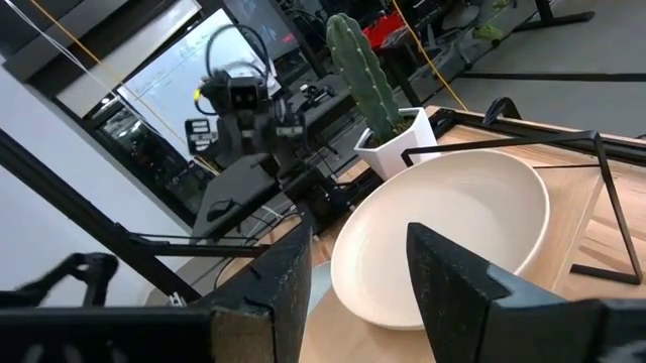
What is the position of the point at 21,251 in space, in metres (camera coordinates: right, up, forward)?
(-2.247, -0.510, 2.356)

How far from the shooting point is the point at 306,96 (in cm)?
119.8

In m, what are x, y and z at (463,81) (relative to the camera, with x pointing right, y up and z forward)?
(1.280, 0.961, 3.101)

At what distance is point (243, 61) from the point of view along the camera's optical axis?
3126 mm

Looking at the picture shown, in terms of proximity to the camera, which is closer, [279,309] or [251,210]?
[279,309]

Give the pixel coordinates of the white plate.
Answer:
[443, 232]

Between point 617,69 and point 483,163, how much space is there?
7.774ft

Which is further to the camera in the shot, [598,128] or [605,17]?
[605,17]

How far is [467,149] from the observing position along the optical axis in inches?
12.97

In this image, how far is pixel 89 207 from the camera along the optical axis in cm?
62.3

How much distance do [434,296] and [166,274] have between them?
0.747 m

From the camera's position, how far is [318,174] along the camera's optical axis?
722mm

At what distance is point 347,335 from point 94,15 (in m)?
3.619

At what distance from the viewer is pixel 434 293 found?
3.25 inches

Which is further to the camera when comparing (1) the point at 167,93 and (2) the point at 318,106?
(1) the point at 167,93

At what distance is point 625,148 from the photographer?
0.419 meters

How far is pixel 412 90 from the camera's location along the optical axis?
295.3cm

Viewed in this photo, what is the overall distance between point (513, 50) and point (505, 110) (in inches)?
112.37
